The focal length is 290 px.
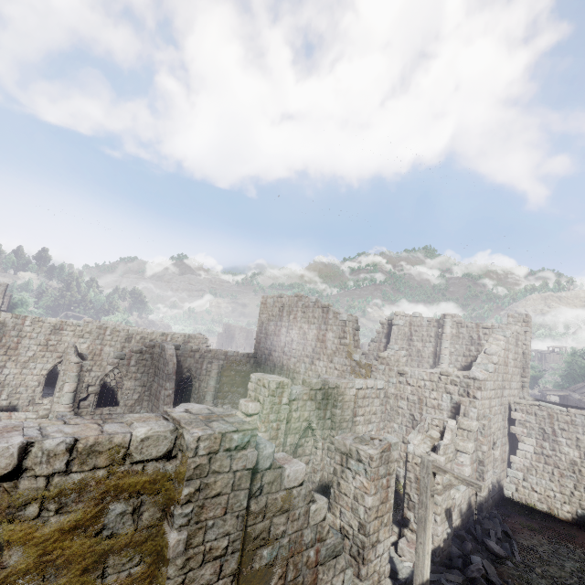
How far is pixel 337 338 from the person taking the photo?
891 inches

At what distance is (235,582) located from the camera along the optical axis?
4.96m

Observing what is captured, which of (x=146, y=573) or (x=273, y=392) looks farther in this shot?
(x=273, y=392)

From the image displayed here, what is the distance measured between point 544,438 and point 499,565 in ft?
29.3

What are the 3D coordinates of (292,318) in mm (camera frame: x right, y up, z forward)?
(-41, -2349, 26375)

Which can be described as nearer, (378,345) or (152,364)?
(152,364)

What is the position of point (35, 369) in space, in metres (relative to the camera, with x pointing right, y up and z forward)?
(-18.23, -5.47, 20.72)

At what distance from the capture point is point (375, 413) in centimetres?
1733

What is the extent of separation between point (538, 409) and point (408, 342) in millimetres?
11513

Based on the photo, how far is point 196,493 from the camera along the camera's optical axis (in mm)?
4535

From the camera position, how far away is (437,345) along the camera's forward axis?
26109 millimetres

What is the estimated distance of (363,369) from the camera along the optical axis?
20.4m

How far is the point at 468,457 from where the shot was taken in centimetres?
1365

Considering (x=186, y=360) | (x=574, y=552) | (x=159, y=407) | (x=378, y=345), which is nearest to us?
(x=574, y=552)

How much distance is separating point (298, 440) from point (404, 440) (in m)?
7.62

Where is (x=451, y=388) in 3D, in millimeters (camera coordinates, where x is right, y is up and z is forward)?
(8717, -5251, 16078)

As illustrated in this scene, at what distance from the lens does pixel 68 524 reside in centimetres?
372

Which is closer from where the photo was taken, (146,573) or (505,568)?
(146,573)

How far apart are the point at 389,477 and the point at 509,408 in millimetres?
15610

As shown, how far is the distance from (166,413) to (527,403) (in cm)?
2126

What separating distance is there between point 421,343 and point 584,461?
12797mm

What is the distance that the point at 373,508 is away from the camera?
7.74 metres

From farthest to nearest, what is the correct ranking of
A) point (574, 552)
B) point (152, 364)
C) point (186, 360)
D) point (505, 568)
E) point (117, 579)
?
point (186, 360) > point (152, 364) > point (574, 552) > point (505, 568) > point (117, 579)
